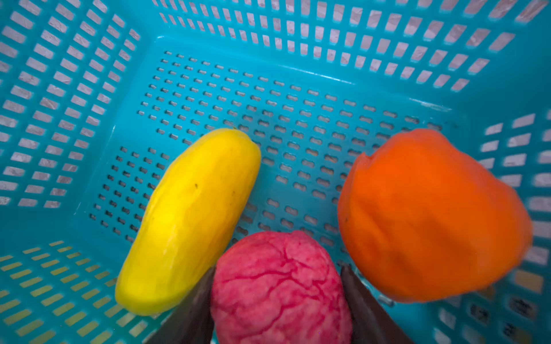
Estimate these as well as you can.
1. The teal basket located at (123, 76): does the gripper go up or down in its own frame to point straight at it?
Up.
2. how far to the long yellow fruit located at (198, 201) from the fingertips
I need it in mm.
About 55 mm.
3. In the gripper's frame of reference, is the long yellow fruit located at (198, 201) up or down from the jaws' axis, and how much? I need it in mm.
Up by 24 mm.
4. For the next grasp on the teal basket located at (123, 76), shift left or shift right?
Left.
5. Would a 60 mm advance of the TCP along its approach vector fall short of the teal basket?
Yes.
